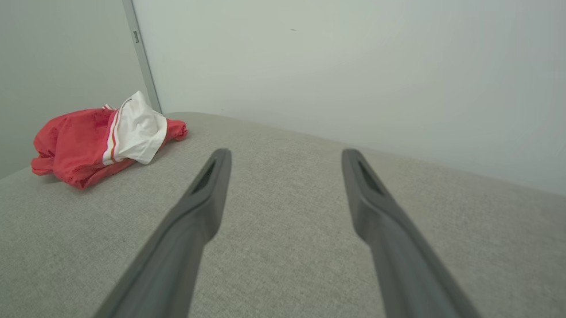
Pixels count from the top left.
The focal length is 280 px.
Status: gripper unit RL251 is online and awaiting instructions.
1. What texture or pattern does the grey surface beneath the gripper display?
Fine, speckled texture
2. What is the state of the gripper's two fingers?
Open and apart
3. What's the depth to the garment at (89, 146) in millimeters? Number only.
385
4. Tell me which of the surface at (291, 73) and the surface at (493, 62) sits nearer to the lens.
surface at (493, 62)
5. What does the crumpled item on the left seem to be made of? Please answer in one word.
Fabric
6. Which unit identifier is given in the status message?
The unit identifier given is RL251.
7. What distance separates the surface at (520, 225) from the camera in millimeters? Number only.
272
